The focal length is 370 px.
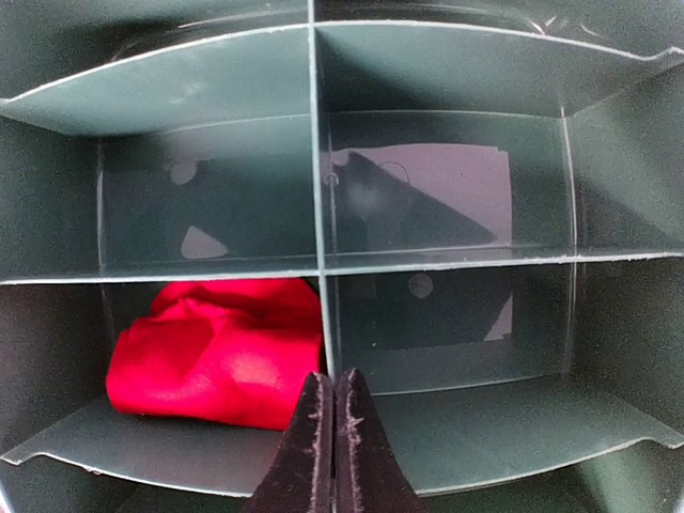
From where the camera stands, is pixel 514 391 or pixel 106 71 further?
pixel 514 391

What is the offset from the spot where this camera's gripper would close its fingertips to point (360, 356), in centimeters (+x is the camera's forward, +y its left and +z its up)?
(9.9, -1.4, -2.0)

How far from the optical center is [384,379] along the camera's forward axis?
0.181 meters

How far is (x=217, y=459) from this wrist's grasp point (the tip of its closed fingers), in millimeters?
82

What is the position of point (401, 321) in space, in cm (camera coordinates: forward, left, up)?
(18.0, -3.5, -3.2)

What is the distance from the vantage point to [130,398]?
5.35 inches

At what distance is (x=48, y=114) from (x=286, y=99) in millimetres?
113

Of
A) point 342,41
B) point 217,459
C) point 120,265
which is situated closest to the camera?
point 342,41

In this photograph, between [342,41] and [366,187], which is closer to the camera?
[342,41]

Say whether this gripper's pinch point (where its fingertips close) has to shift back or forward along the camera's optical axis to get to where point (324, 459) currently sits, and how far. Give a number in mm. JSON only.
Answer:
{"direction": "back", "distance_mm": 30}

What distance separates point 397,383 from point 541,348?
87 millimetres

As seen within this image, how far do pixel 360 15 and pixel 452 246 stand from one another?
123 mm

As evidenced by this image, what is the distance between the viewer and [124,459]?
119 mm

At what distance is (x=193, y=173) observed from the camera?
176 mm

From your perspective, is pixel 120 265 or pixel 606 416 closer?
pixel 606 416

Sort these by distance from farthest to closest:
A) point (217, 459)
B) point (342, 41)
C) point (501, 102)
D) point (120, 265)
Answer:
point (120, 265), point (501, 102), point (217, 459), point (342, 41)

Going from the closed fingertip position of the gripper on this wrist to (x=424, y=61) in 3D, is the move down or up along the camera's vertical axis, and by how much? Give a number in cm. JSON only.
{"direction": "up", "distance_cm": 10.2}

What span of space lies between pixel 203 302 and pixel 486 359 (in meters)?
0.147

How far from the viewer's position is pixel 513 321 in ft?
0.594

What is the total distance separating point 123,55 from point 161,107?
70 mm

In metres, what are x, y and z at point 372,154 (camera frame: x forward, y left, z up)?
(0.173, -0.020, 0.050)

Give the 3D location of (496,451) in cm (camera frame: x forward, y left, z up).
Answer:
(12.6, -6.8, -8.0)

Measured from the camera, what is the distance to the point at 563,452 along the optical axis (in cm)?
11.6

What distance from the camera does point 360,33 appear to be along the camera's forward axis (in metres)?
0.099

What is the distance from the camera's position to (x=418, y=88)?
0.473 ft

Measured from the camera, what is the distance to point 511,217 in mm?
174

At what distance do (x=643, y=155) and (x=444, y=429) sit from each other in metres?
0.155
